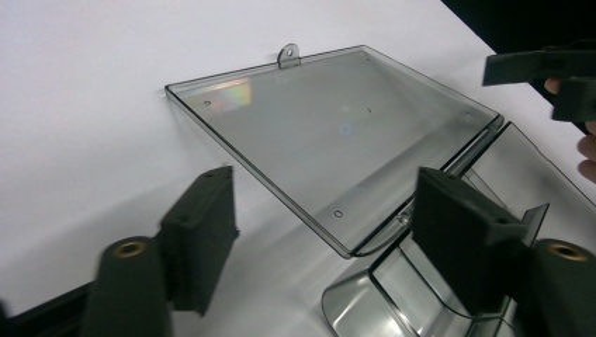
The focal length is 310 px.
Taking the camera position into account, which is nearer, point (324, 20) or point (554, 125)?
point (324, 20)

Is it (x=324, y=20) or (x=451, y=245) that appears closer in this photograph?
(x=451, y=245)

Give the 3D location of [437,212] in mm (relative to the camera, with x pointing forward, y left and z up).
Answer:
(86, -39, -12)

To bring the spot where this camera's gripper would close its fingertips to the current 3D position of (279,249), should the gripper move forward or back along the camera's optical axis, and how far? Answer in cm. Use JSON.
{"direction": "forward", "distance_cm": 2.6}

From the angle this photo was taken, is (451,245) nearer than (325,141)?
Yes

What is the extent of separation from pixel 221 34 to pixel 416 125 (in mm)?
161

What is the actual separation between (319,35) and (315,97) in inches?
3.05

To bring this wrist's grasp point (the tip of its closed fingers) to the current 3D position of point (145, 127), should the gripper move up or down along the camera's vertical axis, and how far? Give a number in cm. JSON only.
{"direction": "up", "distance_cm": 2.7}

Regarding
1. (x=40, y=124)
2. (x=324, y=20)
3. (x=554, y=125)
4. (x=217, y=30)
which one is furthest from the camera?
(x=554, y=125)

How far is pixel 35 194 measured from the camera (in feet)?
0.368

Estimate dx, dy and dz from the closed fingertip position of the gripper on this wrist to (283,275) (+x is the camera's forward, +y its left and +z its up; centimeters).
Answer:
(2.1, 1.6, -4.0)

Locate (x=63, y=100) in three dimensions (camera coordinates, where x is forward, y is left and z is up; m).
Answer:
(0.135, 0.105, 0.031)

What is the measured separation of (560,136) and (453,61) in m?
0.158

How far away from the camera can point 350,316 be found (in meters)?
0.114

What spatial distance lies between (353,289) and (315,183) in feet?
0.240

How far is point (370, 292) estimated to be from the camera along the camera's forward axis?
0.099m

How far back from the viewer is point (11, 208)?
107 mm

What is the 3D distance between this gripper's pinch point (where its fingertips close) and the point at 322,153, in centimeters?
7.2

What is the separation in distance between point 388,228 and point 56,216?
11.8cm

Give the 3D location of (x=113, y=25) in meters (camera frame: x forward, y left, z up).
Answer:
(0.169, 0.103, 0.080)

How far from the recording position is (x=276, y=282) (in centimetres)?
13.1

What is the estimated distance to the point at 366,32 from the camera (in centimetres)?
29.1

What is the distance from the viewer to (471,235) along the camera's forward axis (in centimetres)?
7.3

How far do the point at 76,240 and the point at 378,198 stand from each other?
0.148m

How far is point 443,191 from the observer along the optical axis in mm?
83

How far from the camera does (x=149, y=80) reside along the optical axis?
0.160 metres

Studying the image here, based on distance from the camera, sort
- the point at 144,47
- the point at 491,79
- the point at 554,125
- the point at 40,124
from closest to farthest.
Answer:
the point at 40,124 → the point at 144,47 → the point at 491,79 → the point at 554,125
